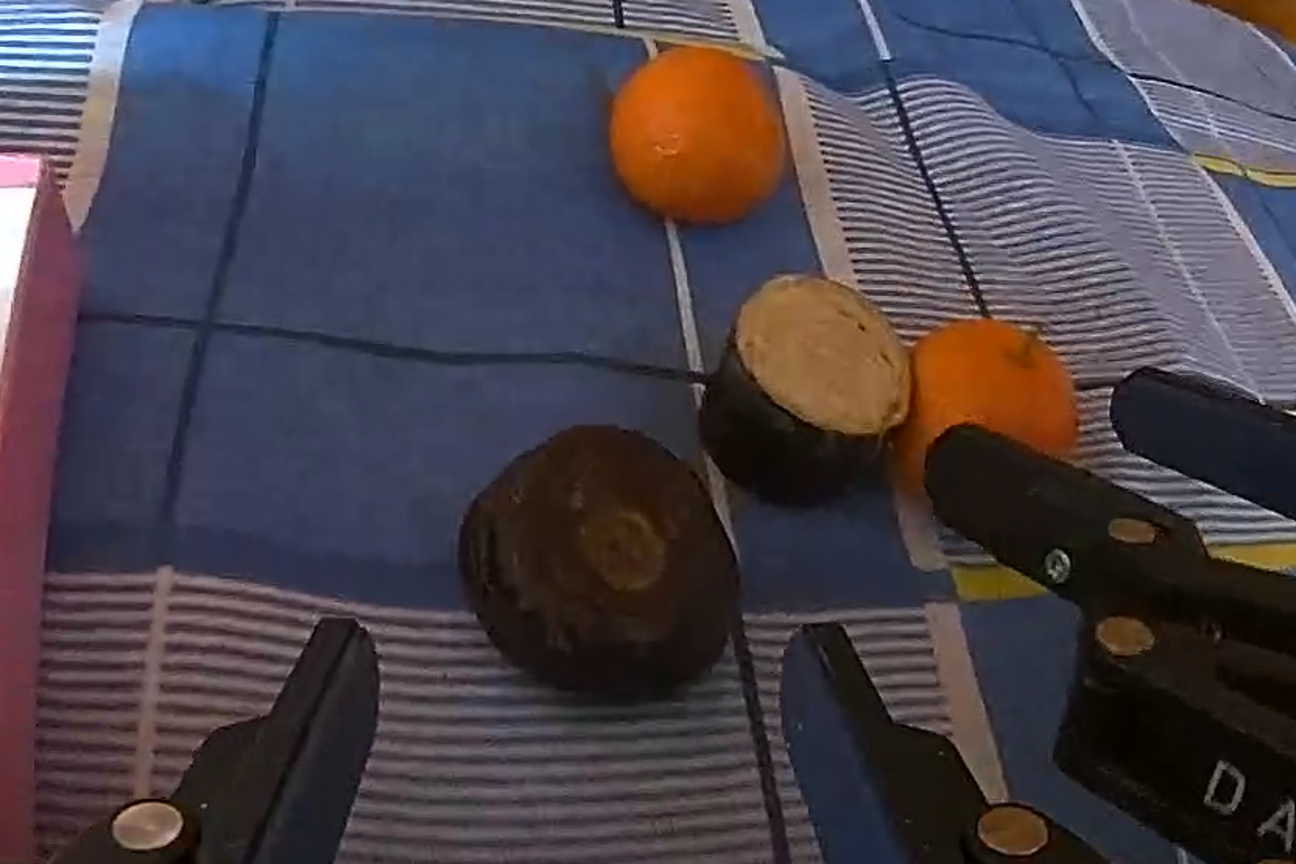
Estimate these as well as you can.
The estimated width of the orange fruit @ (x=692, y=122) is 3.8 centimetres.
